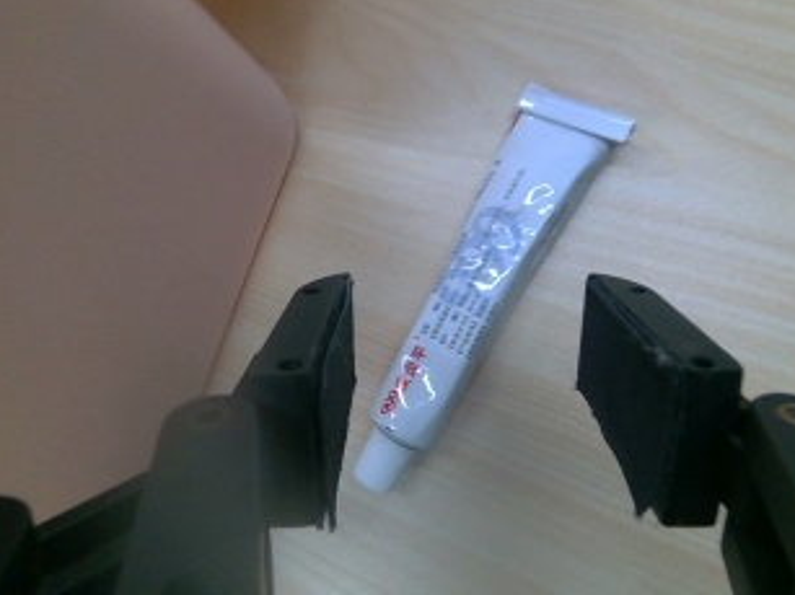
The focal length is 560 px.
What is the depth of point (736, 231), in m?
0.16
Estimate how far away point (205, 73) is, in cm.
13.1
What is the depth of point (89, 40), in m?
0.10
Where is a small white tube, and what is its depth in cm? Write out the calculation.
Pixel: (555, 148)
Endpoints: (387, 491), (581, 104)
Span in the image = sqrt((581 - 387)**2 + (491 - 104)**2) = 433 px
Real span ~ 12.6 cm
Depth = focal length * real span / span in the image = 560 * 12.6 / 433 = 16.3 cm
